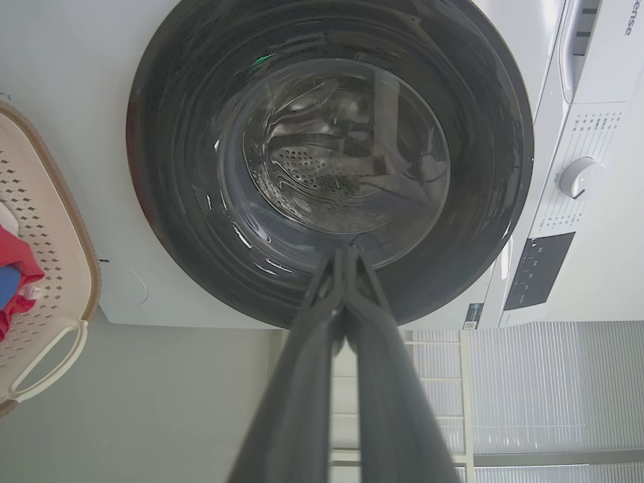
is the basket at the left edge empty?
no, there are some red, blue and white things in it.
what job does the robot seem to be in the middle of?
it looks like it's doing laundry at a front-loading washing machine.
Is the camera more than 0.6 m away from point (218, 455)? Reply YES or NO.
YES
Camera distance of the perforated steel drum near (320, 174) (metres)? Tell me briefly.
Close to 0.477 m.
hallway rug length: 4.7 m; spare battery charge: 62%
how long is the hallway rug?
the hallway rug is 4.7 m long.
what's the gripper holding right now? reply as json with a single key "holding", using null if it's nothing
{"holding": null}
